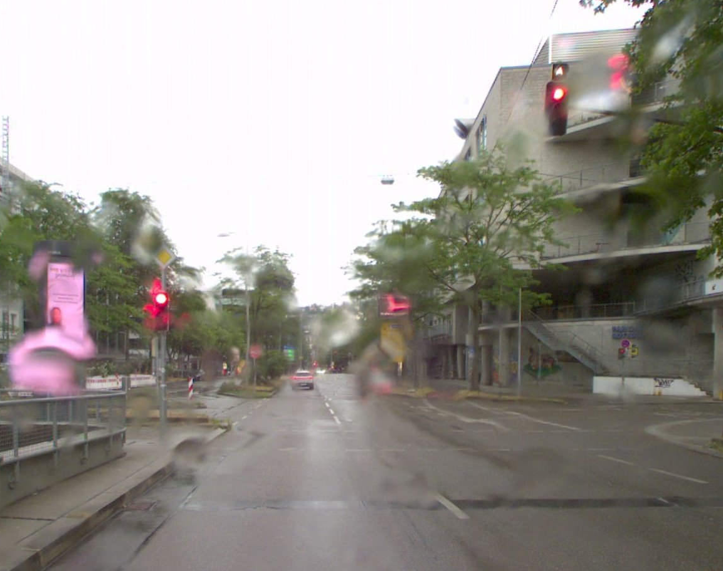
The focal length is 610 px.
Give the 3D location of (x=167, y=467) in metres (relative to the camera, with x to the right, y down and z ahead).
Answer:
(-3.07, 2.81, 9.01)

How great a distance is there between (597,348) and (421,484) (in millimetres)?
36286

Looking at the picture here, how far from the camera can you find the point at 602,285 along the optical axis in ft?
183

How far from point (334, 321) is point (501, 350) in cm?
1356

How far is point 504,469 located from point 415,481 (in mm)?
1874

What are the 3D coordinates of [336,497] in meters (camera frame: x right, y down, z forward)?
(-0.33, 2.62, 7.35)

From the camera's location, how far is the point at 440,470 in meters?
9.57

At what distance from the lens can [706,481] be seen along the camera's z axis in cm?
872

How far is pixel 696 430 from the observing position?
16237 mm

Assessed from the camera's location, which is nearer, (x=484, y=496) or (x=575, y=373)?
(x=484, y=496)

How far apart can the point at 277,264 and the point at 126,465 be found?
41.6 m

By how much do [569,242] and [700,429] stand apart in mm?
21783

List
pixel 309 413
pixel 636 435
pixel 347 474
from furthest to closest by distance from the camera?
1. pixel 309 413
2. pixel 636 435
3. pixel 347 474

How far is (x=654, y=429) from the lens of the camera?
643 inches

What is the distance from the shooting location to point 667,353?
1541 inches

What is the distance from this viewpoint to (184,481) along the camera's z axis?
27.3ft

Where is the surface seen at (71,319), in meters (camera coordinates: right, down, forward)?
(-8.15, 0.93, 16.35)

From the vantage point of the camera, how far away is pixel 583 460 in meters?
10.6

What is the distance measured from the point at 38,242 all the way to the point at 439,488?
523 inches

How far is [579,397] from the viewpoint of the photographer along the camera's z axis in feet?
111

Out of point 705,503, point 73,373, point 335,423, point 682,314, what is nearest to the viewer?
point 705,503

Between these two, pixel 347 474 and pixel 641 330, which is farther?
pixel 641 330

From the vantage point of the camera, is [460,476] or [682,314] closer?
[460,476]
